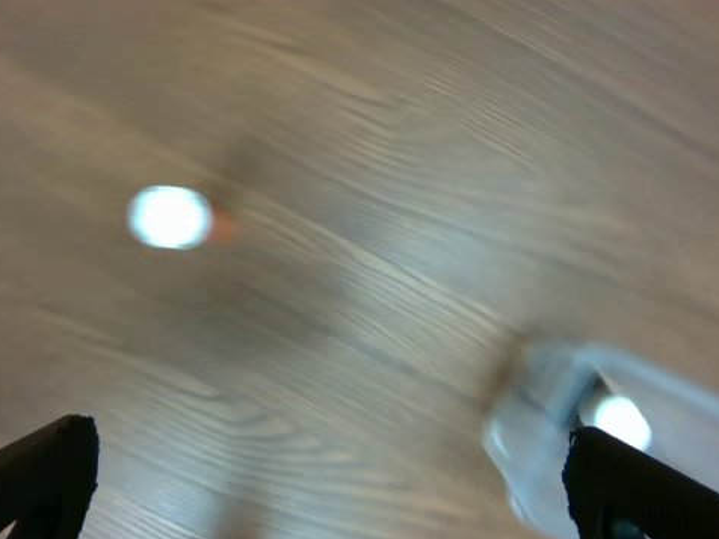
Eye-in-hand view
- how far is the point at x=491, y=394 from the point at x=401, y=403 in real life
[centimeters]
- roughly 7.8 cm
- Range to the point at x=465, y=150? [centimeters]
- roughly 41.3 cm
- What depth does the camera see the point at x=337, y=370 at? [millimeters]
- roughly 411 mm
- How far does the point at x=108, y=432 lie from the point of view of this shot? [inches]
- roughly 15.5 in
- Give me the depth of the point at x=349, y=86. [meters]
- roughly 0.402 m
